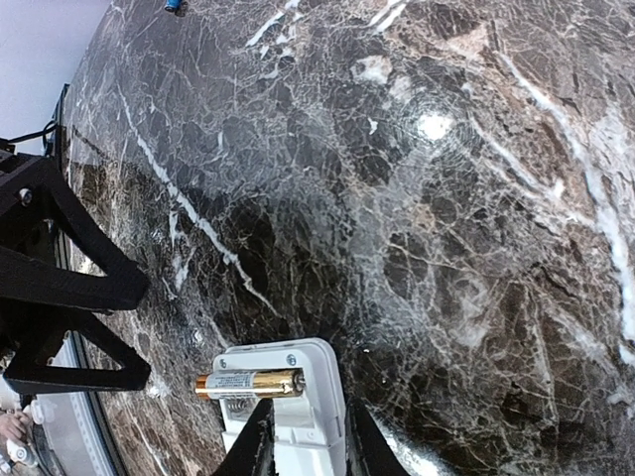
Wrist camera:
Q: Which is the far one, the surface at <68, 395> or the surface at <567, 183>?
A: the surface at <68, 395>
Q: Camera-to-surface at <590, 140> range?
A: 68 mm
Q: distance from camera to the surface at <483, 208>?
A: 88 mm
Q: How far back from the lens is the surface at <558, 139>?
A: 74 mm
Q: Tell me how far into the scene the surface at <555, 176> sits, measured from the camera.
A: 75 mm
Q: What's the z-distance of the surface at <570, 183> from the camera?
A: 73 mm
